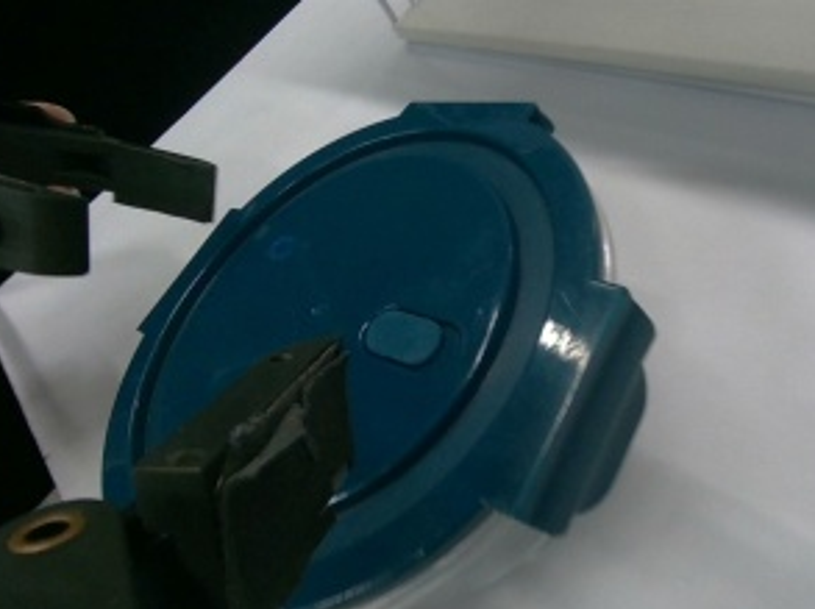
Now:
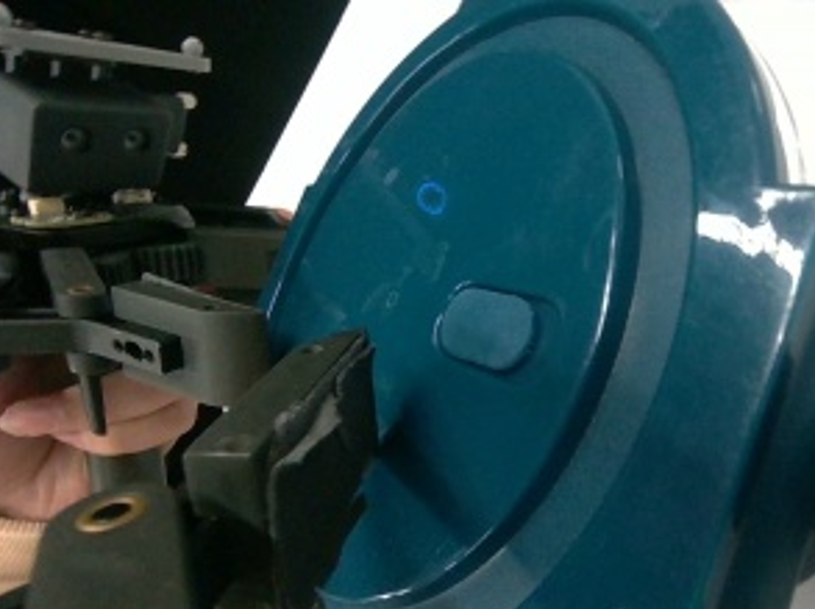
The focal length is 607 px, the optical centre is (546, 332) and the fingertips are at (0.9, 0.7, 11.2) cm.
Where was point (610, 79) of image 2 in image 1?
[510, 197]
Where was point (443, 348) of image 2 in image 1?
[367, 347]
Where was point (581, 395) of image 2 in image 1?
[467, 385]
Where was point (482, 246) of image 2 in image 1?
[407, 284]
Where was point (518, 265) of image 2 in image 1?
[433, 300]
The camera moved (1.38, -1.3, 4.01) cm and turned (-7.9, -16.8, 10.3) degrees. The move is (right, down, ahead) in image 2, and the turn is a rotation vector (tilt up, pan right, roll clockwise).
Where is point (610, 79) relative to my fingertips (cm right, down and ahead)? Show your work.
Same point in image 1: (510, 197)
Lens distortion: small
With the camera's turn undone = (510, 197) rotated by (7.9, 16.8, -10.3) degrees = (659, 95)
Shift in x = 659 - 610 = 49 px
Pixels from centre = 659 - 546 = 113 px
Depth = (focal length * move right - pixels from centre * move ahead) / shift = (607 * 1.38 - 113 * 4.01) / 49 = (837.66 - 453.13) / 49 = 384.53 / 49 = 7.8 cm
Right of the camera = (x - centre x) * depth / focal length = (610 - 546) * 7.8 / 607 = 0.8 cm
Down from the camera = (y - centre y) * depth / focal length = (79 - 332) * 7.8 / 607 = -3.3 cm
From the fingertips = (right, down, depth) - fingertips = (0.8, -3.3, 7.8) - (0.9, 0.7, 11.2) = (-0.1, -4.0, -3.4) cm
Would the fingertips close on that exact spot? no
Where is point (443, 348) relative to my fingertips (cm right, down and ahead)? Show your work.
Same point in image 1: (367, 347)
Lens distortion: small
With the camera's turn undone = (367, 347) rotated by (7.9, 16.8, -10.3) degrees = (547, 279)
Shift in x = 547 - 443 = 104 px
Pixels from centre = 547 - 546 = 1 px
Depth = (focal length * move right - pixels from centre * move ahead) / shift = (607 * 1.38 - 1 * 4.01) / 104 = (837.66 - 4.01) / 104 = 833.65 / 104 = 8.0 cm
Right of the camera = (x - centre x) * depth / focal length = (443 - 546) * 8.0 / 607 = -1.4 cm
Down from the camera = (y - centre y) * depth / focal length = (348 - 332) * 8.0 / 607 = 0.2 cm
From the fingertips = (right, down, depth) - fingertips = (-1.4, 0.2, 8.0) - (0.9, 0.7, 11.2) = (-2.3, -0.5, -3.2) cm
Would the fingertips close on that exact spot? maybe
